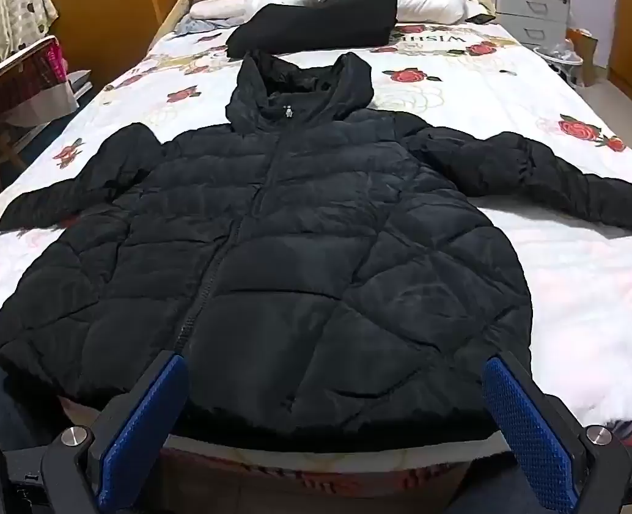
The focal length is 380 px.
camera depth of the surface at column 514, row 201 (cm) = 41.2
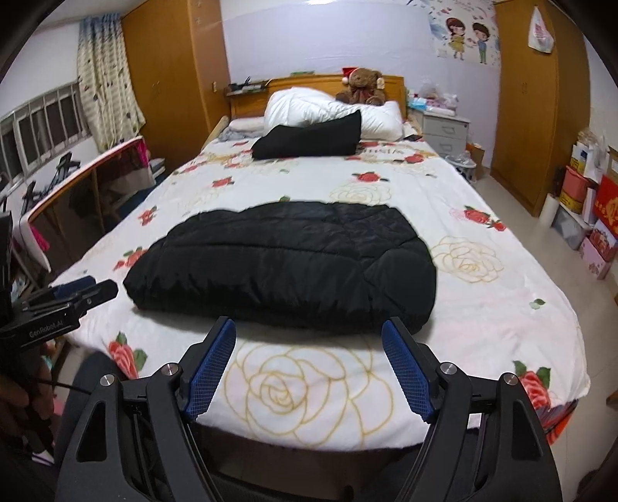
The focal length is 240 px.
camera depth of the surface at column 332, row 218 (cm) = 35.5
